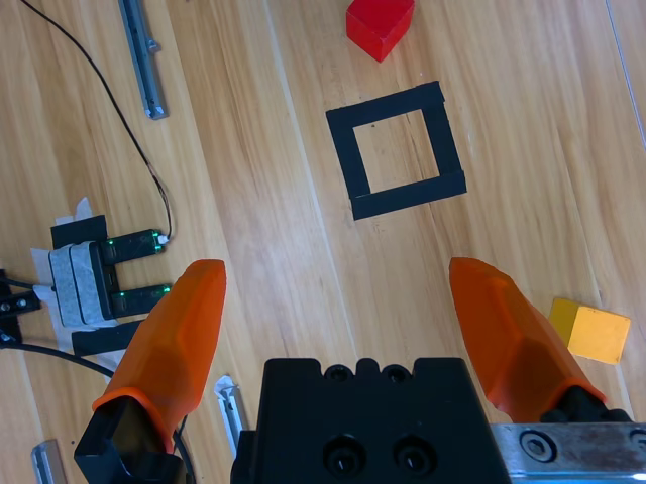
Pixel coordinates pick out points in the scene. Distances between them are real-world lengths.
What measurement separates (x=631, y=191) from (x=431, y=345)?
0.217 m

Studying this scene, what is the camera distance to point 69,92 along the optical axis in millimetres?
375

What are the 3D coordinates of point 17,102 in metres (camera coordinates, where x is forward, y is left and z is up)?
(0.379, 0.296, 0.144)

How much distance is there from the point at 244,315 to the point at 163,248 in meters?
0.099

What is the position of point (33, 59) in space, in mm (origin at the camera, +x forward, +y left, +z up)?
(377, 279, 184)

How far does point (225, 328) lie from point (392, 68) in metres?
0.281

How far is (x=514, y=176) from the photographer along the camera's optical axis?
344 mm

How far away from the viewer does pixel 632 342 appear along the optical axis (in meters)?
0.338

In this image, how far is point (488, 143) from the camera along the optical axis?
34.6 centimetres

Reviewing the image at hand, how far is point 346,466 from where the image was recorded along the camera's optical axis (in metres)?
0.067

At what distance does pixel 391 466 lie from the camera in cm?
6.3

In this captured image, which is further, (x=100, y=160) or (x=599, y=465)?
(x=100, y=160)

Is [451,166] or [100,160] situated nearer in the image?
[451,166]

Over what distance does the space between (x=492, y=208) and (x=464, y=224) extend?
2.7cm

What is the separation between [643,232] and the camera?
0.335 metres

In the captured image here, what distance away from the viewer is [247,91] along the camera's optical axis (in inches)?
14.27

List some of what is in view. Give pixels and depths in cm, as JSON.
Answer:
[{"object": "metal rail", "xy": [139, 55], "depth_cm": 35.5}]
